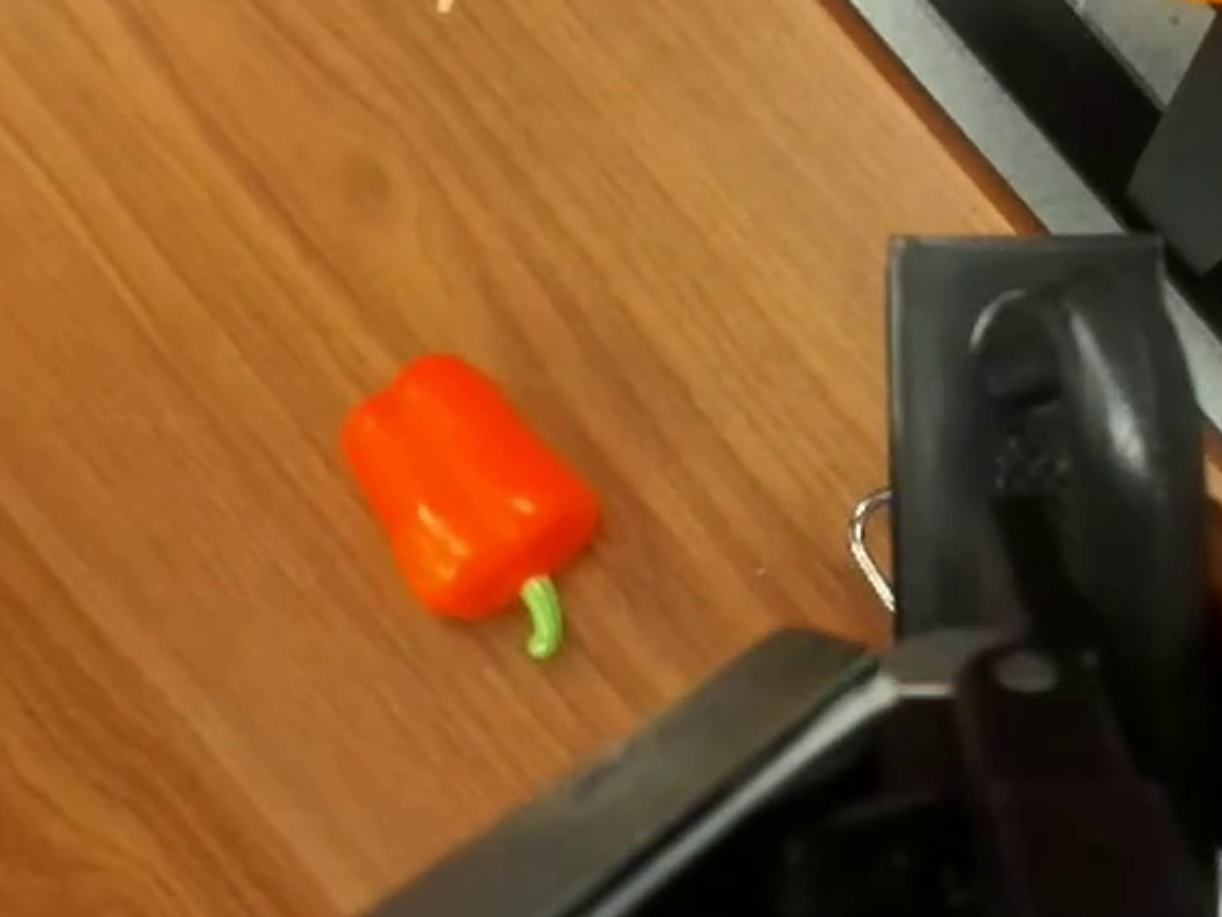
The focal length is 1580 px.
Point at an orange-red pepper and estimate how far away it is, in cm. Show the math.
Position in the image: (482, 502)
Edge pixels: (371, 399), (558, 601)
Size in pixels = √((558 − 371)² + (601 − 399)²) = 275 px
Real size ≈ 6.5 cm
Depth = focal length × real size ÷ size in pixels = 1580 × 6.5 ÷ 275 = 37.3 cm
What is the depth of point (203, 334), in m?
0.42
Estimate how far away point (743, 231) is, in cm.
40.0
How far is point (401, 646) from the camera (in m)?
0.41
